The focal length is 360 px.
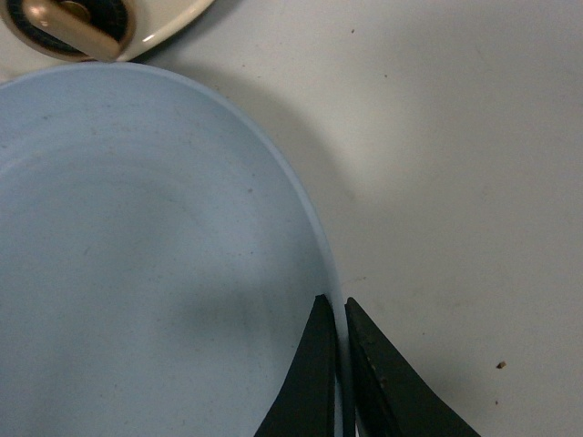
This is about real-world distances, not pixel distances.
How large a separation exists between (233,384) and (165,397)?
0.079 feet

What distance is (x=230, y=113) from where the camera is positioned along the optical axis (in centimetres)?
11.5

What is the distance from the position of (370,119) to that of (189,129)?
68mm

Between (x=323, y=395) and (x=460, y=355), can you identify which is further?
(x=460, y=355)

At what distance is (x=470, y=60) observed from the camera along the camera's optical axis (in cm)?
13.5

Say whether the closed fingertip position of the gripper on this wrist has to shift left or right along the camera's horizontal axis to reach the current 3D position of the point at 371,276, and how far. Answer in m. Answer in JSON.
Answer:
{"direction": "right", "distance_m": 0.020}

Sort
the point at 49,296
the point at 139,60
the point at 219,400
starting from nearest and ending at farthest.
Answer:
1. the point at 219,400
2. the point at 49,296
3. the point at 139,60

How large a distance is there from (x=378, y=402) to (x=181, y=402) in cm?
7.8

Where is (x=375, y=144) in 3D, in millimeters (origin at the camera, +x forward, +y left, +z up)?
(137, -32, 30)

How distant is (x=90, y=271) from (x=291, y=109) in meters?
0.099

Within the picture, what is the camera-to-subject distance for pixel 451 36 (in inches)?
5.43

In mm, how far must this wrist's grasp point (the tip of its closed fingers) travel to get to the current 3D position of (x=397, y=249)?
43

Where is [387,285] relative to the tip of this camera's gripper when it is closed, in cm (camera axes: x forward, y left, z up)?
(2.6, -2.6, 0.1)

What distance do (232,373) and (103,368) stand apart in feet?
0.158

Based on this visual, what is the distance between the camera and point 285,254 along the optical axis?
11.5 centimetres

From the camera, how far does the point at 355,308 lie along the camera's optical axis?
9.0 centimetres

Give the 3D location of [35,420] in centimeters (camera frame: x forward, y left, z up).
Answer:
(12.7, 9.0, -7.0)

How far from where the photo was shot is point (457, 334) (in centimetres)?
12.0

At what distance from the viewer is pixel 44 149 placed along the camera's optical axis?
14.6 centimetres

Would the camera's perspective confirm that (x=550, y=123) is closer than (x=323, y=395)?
No

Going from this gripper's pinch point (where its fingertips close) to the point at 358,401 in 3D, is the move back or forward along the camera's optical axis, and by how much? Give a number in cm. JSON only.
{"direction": "back", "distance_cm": 3.5}

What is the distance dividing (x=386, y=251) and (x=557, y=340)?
59 mm

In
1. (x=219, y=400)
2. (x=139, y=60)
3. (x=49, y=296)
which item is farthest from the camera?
(x=139, y=60)

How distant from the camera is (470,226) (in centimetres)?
12.6

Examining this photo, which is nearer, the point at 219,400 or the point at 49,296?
the point at 219,400

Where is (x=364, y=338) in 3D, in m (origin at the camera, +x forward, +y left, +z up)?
(0.080, -0.016, -0.025)

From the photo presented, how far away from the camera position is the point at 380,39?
0.143 m
